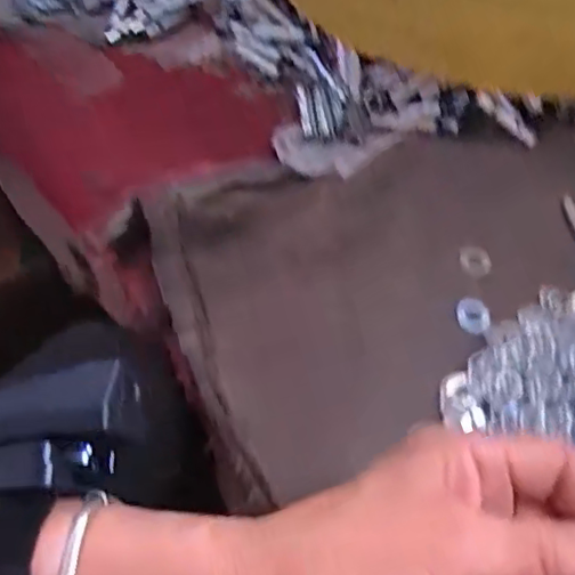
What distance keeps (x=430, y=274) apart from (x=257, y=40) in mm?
253

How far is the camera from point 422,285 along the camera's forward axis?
14.73 inches

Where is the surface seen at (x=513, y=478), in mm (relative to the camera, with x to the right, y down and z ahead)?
(76, 64, 232)

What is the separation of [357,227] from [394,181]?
43 millimetres

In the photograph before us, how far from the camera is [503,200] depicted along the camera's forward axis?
41.2cm

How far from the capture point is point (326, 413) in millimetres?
366

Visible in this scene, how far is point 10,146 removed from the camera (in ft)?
2.21

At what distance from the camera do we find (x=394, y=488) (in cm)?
21.5

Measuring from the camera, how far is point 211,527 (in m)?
0.23

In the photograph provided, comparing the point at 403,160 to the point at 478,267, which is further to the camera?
the point at 403,160

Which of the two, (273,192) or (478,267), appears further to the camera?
(273,192)

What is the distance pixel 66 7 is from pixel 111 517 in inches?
19.31

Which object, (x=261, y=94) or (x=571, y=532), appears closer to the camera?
(x=571, y=532)

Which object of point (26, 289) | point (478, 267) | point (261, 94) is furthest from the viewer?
point (26, 289)

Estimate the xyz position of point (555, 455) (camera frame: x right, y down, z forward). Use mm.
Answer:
(91, 57, 236)

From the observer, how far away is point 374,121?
1.519ft

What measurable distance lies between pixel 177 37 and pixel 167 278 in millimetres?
280

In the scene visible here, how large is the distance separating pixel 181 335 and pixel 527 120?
252 millimetres

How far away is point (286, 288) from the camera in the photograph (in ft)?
1.24

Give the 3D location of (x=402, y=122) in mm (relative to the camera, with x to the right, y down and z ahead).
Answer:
(75, -108, 462)

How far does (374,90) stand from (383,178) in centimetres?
7.9

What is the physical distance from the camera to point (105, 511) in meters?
0.25

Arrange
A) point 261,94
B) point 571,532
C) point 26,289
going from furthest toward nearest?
1. point 26,289
2. point 261,94
3. point 571,532
